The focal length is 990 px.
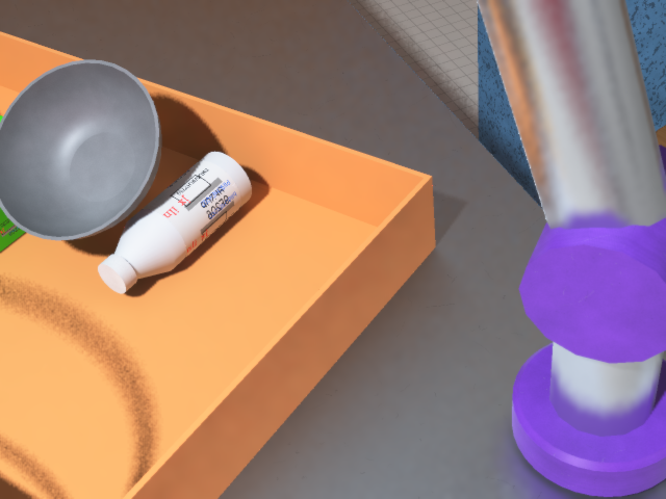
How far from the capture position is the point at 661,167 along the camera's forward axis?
52.0 centimetres

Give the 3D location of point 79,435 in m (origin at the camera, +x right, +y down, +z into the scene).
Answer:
(-0.182, 0.133, 0.711)

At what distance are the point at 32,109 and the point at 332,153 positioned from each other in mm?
260

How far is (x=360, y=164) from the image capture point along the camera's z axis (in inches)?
31.75

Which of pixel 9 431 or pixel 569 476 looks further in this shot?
pixel 9 431

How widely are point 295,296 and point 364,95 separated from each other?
0.953 feet

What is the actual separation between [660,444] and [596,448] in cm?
3.9

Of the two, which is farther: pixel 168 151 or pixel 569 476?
pixel 168 151

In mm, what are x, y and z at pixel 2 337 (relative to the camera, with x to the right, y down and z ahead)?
(-264, 70, 792)

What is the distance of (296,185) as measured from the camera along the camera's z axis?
87.5 centimetres

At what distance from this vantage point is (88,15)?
46.74 inches

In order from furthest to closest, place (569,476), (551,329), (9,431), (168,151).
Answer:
(168,151)
(9,431)
(569,476)
(551,329)

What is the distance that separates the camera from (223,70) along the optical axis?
1.063 m

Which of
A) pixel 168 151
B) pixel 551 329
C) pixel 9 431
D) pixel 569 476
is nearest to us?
pixel 551 329

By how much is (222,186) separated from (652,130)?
0.416m

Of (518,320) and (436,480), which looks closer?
(436,480)

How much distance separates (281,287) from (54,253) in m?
0.212

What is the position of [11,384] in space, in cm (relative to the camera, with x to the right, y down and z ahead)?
(-24.4, 10.3, 75.4)

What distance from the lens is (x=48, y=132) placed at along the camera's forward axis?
85.6cm

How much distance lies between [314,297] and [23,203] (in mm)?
294

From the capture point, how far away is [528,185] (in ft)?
6.737

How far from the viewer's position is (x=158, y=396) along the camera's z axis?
0.729m

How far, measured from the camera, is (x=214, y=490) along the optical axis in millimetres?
655
